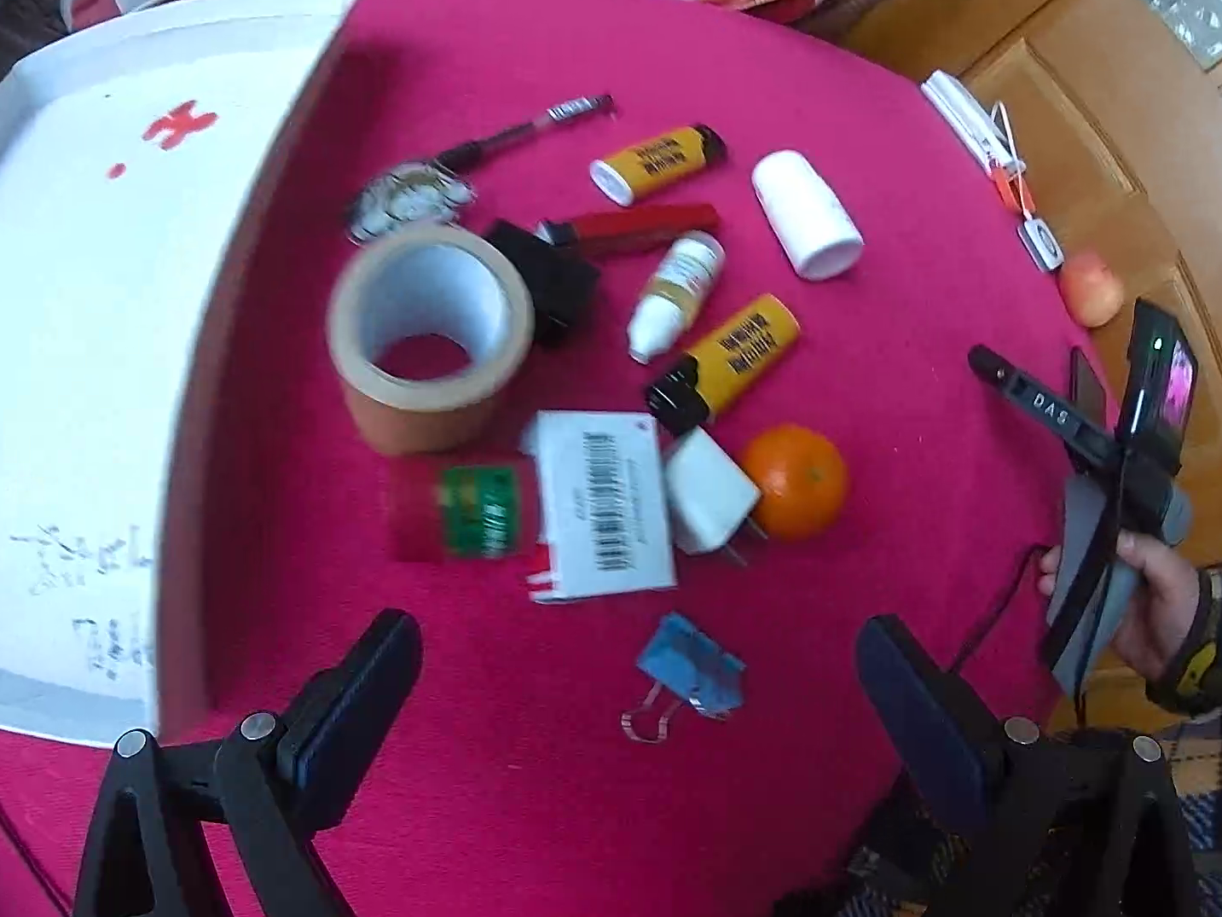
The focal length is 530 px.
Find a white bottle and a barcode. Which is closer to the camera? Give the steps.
White bottle: pixel (675, 293), depth ≈ 17.8 cm
Barcode: pixel (599, 446), depth ≈ 14.3 cm
Depths: 14.3 < 17.8
Answer: barcode
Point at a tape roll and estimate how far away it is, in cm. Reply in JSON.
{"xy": [419, 281], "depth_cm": 12.7}
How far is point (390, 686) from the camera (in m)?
0.087
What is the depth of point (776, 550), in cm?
18.7
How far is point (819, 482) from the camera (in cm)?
16.8
